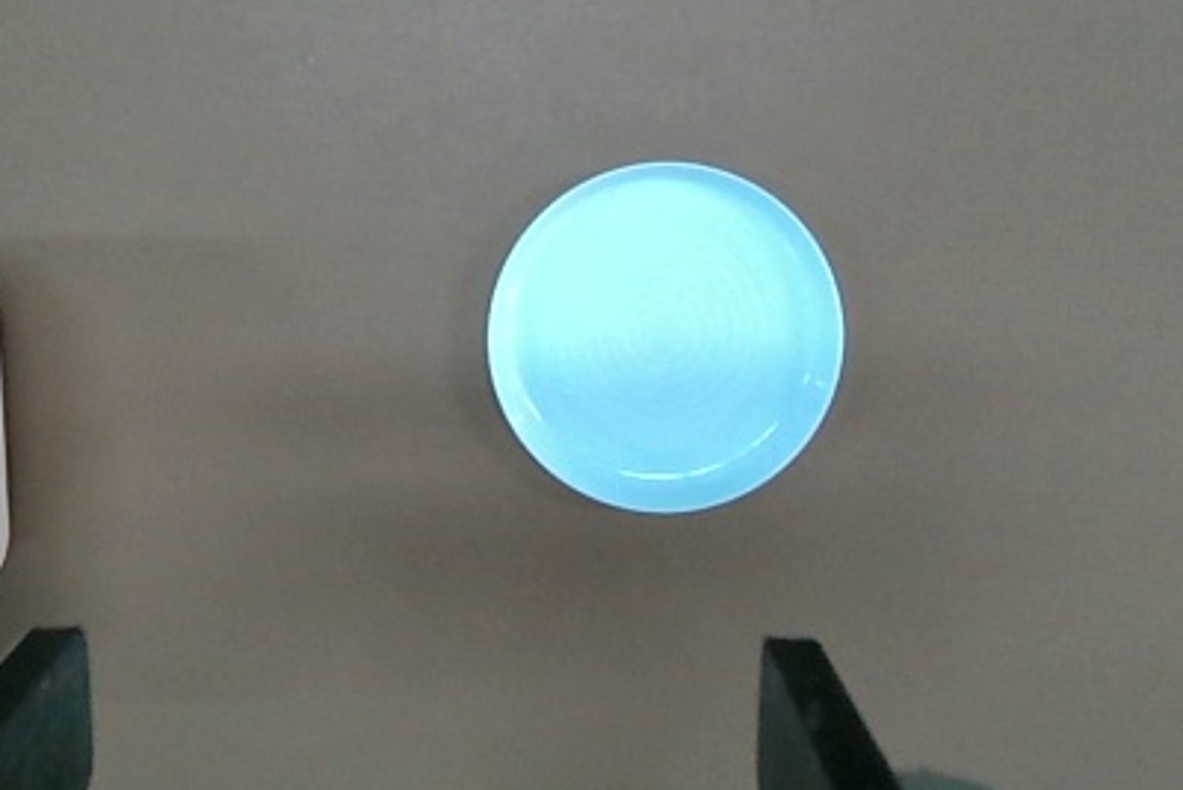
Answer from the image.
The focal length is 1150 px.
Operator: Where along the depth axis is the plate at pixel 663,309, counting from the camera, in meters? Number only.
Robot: 0.606
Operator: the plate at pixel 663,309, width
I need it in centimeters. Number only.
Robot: 18.3
